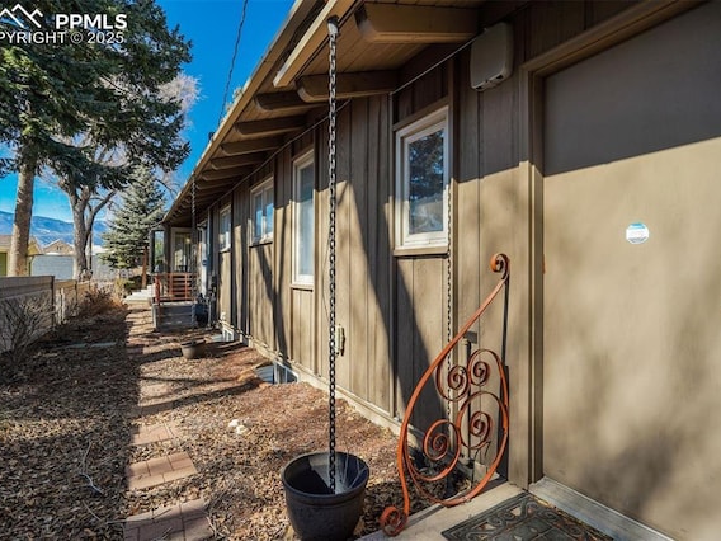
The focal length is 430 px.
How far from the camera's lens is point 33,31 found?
6855 millimetres

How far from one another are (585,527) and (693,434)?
23.4 inches

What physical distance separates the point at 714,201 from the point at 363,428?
2.60 meters

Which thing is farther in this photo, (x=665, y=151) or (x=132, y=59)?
(x=132, y=59)

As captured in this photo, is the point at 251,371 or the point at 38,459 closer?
the point at 38,459

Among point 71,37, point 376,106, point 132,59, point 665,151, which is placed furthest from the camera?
point 132,59

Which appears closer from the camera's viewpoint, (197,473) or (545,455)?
(545,455)

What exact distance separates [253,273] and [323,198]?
9.81ft

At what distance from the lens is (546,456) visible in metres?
2.06

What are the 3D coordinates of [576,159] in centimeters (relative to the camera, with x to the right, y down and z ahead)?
(100, -51, 195)

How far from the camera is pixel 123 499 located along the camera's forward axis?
250cm

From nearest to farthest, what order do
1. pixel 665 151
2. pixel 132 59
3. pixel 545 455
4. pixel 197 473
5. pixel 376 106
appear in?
pixel 665 151 < pixel 545 455 < pixel 197 473 < pixel 376 106 < pixel 132 59

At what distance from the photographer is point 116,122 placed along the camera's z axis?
8736 mm

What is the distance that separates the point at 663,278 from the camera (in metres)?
1.62

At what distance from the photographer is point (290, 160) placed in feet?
17.0

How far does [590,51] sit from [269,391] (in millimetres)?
4009

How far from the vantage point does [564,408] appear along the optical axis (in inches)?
78.2

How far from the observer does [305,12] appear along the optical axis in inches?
97.0

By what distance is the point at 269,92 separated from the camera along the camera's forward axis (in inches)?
143

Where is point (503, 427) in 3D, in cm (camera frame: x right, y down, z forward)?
(72, 79, 215)

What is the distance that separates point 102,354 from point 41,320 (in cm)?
152

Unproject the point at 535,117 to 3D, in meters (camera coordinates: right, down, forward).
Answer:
(0.85, -0.75, 2.07)

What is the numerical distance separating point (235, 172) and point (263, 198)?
962 mm
